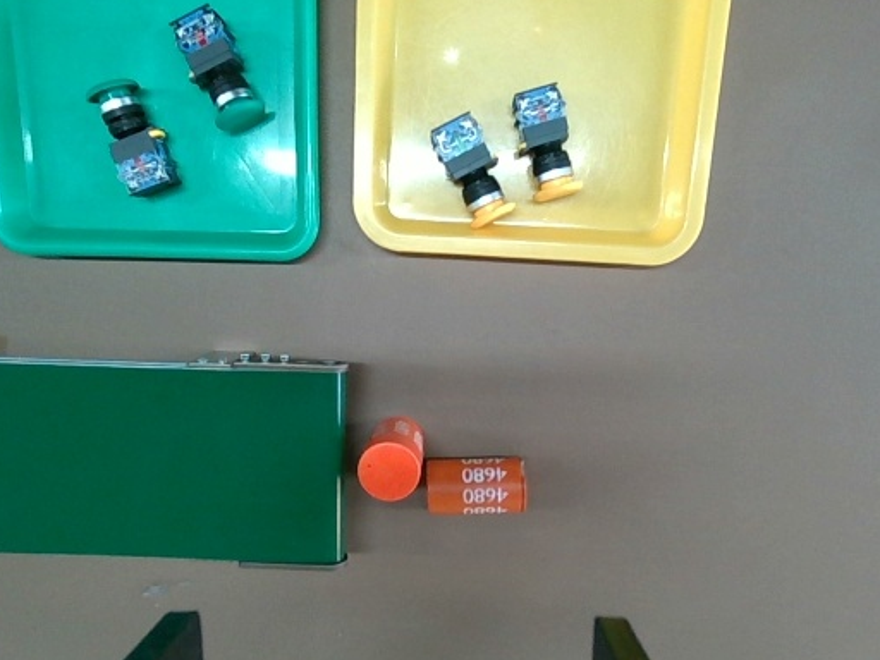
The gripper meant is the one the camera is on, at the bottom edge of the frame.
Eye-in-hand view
[request] From the fingertips, how far forward (along the gripper axis) is the long dark-green conveyor belt seen at [119, 459] (m)? Leave out the unit.
[reply] 0.330
[request] In this picture, the long dark-green conveyor belt seen at [119, 459] is left of the gripper or right?
[reply] left
